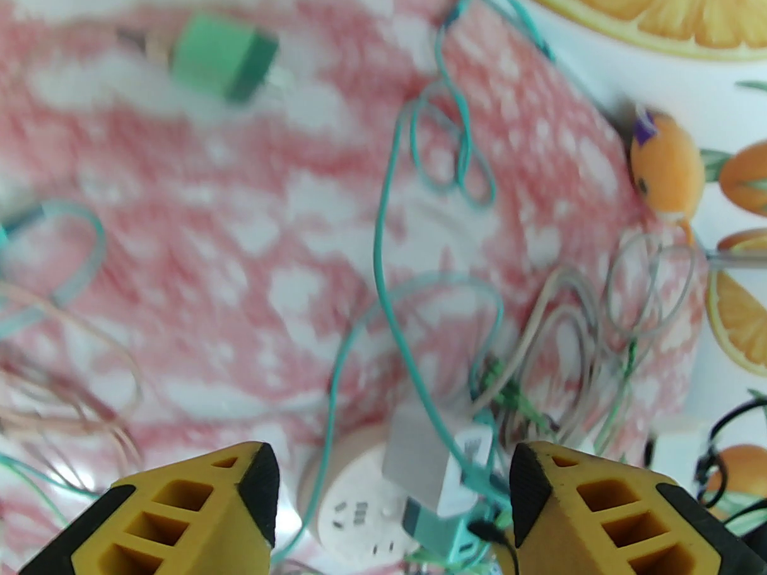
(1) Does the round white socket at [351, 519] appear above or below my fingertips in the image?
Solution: below
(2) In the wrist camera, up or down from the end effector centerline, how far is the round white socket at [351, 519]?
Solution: 15.1 cm down
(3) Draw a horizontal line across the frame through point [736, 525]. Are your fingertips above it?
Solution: yes
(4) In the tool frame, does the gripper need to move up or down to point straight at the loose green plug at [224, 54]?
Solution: up
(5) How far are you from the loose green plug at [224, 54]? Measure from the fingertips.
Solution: 16.3 cm
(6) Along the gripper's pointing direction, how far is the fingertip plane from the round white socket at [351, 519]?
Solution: 5.7 cm
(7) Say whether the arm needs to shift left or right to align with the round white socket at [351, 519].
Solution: left
